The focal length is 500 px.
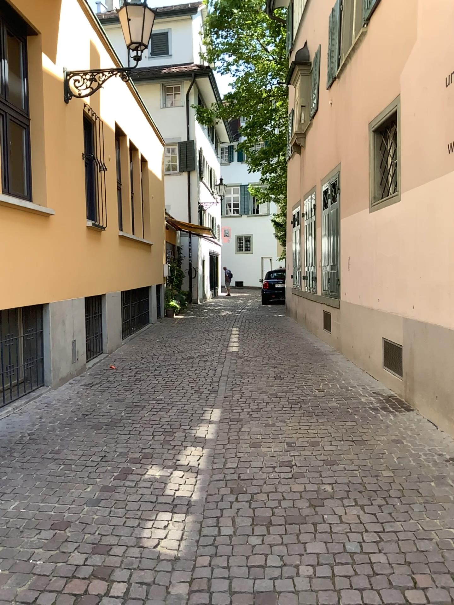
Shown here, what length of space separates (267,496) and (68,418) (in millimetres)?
2306

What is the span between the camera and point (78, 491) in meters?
3.30

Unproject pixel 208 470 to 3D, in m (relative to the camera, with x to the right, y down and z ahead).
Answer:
(-0.15, 1.24, 3.69)

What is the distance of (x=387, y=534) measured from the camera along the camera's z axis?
8.98ft

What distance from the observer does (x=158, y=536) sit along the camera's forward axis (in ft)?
9.14

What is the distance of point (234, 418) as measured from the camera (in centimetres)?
486

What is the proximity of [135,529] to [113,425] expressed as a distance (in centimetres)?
184

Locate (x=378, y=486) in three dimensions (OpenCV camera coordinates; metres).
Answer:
(0.98, 1.22, 3.30)

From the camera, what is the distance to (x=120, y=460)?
3.83 metres

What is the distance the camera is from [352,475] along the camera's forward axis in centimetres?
349

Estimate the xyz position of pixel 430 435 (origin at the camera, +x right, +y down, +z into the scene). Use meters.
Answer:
(1.70, 1.13, 4.24)

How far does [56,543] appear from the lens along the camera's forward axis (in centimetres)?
270

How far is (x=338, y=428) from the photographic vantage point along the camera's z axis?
4453 mm

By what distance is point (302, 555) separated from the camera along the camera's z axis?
102 inches

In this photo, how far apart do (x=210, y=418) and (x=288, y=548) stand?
2.29 metres
